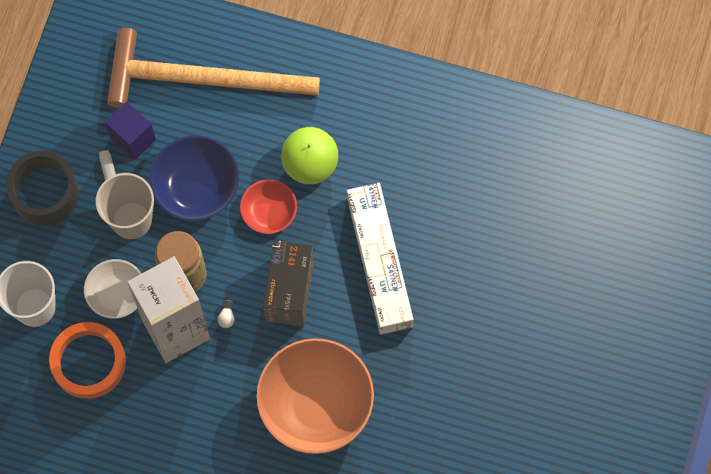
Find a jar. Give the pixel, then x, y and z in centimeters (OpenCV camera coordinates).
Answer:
(184, 256), at (-22.5, 2.6, 297.8)

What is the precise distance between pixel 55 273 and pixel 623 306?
774mm

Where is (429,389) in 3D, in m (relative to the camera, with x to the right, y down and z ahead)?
(0.100, 0.205, 3.037)

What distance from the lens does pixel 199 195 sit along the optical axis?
10.226 ft

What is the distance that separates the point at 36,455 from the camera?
3.02 meters

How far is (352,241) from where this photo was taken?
3.10 m

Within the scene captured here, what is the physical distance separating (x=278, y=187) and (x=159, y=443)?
15.24 inches

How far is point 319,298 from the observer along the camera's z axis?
10.092ft

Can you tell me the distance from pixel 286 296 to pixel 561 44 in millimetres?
1320

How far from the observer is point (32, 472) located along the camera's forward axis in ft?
9.87

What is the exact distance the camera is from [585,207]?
122.44 inches

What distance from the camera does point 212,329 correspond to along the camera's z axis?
306.5cm

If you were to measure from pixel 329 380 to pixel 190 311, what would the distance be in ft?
0.80

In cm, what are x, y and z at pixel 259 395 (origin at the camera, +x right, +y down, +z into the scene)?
(-12.6, 20.8, 297.2)

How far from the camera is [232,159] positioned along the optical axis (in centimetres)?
310.1
